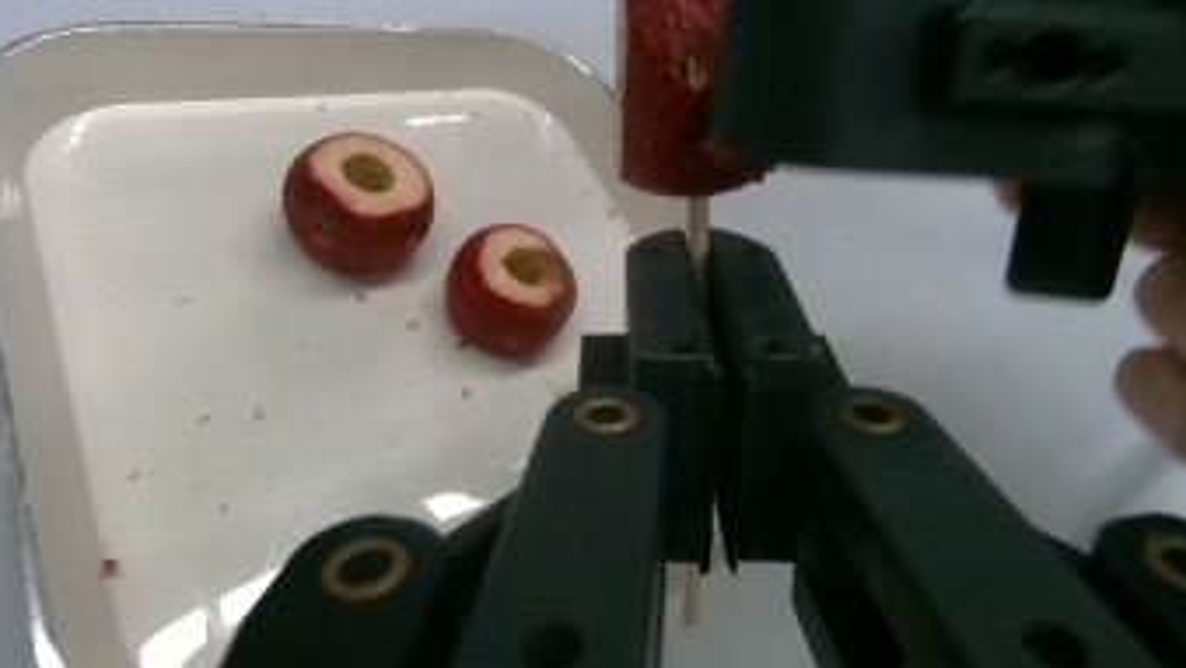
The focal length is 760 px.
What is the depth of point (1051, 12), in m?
0.070
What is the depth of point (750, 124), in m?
0.066
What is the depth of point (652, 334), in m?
0.080
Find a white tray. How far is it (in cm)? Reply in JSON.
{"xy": [246, 400], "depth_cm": 14.3}
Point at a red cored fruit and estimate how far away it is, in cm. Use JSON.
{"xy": [355, 190], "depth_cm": 15.8}
